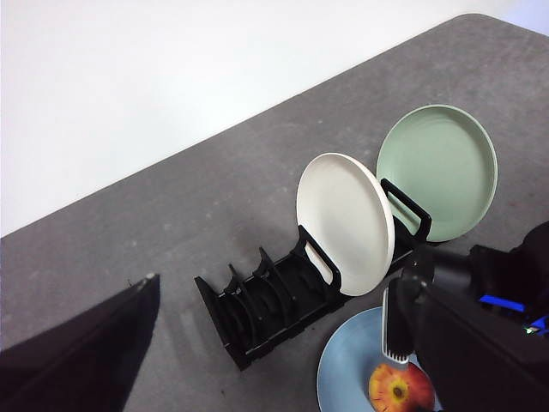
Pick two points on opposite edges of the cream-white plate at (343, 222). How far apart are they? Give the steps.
Physical size ≈ 19.3 cm
Edges: (312, 160), (385, 276)
Size in the image = √((385 − 312)² + (276 − 160)²) = 137 px
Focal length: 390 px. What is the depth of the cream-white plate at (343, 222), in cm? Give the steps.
Distance = focal length × physical size ÷ size in the image = 390 × 19.3 ÷ 137 = 54.9 cm
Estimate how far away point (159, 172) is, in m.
0.847
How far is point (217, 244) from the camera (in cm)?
68.5
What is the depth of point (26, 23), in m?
0.604
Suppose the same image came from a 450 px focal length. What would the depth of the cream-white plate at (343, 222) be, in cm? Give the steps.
Distance = focal length × physical size ÷ size in the image = 450 × 19.3 ÷ 137 = 63.4 cm
